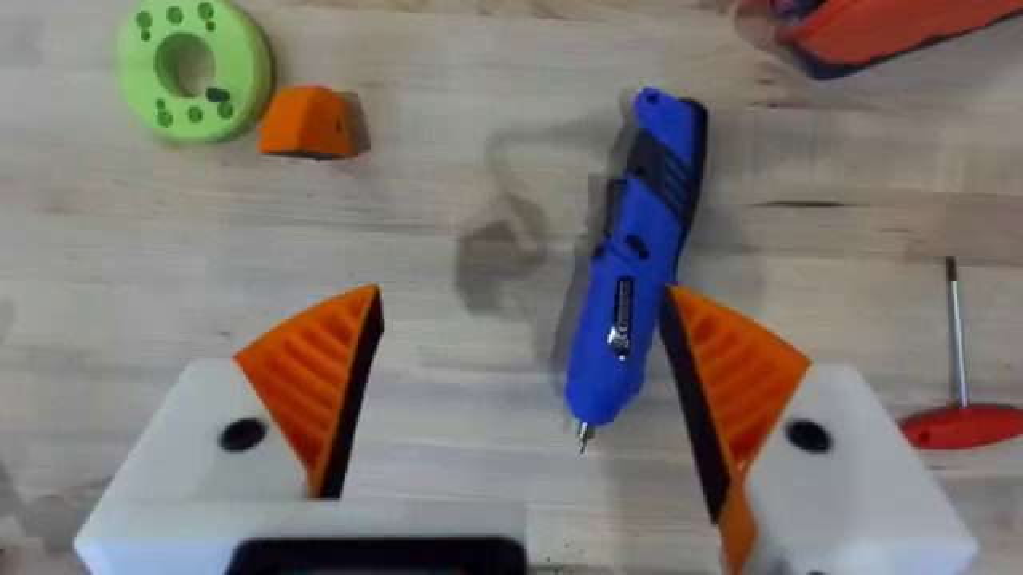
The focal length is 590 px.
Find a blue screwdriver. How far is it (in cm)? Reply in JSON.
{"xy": [656, 192], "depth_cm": 33.4}
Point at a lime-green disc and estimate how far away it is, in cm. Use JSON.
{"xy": [176, 29], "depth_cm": 34.3}
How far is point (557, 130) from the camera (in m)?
0.37
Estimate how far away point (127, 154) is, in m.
0.38
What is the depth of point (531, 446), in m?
0.40
